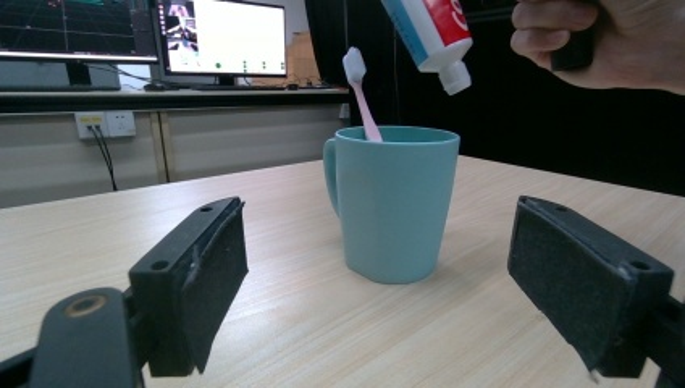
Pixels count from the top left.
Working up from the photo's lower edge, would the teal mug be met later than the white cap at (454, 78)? no
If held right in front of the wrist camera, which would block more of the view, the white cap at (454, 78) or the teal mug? the teal mug
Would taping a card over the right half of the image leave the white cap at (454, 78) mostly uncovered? no
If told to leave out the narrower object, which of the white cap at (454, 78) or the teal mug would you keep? the teal mug
